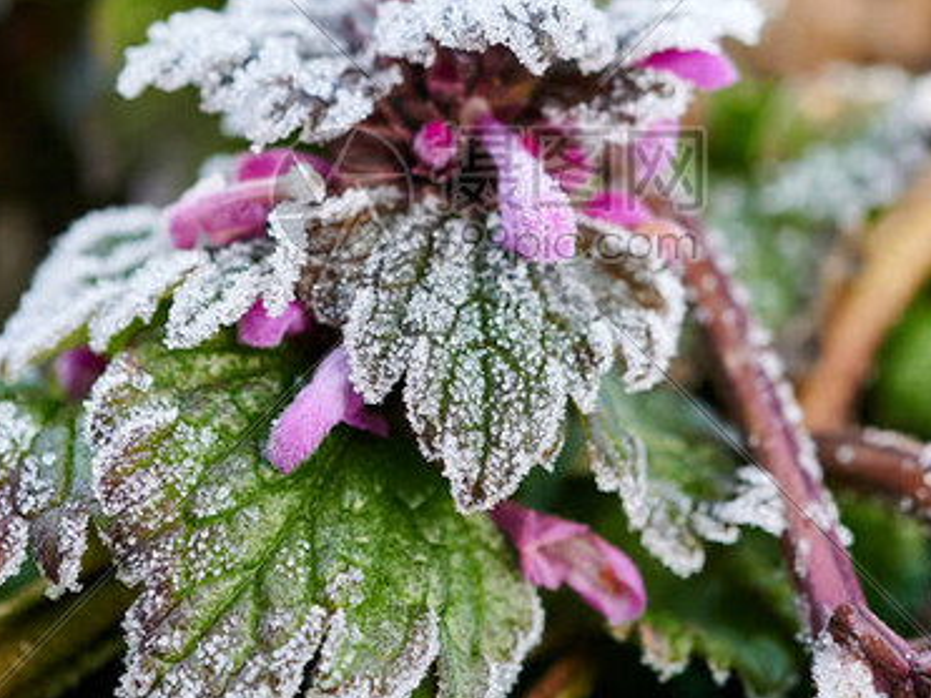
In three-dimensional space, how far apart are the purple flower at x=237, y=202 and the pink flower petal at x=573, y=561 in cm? 1.9 cm
